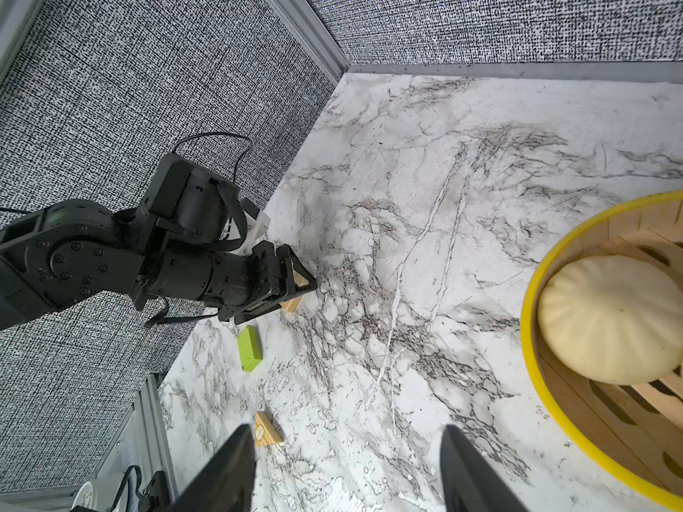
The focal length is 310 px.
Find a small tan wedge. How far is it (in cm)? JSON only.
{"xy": [267, 430], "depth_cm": 39.1}
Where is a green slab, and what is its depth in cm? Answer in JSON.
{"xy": [248, 349], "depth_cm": 46.7}
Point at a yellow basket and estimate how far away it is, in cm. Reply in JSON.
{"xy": [537, 384], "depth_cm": 19.5}
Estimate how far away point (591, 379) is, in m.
0.195
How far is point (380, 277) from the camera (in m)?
0.379
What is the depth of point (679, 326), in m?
0.168
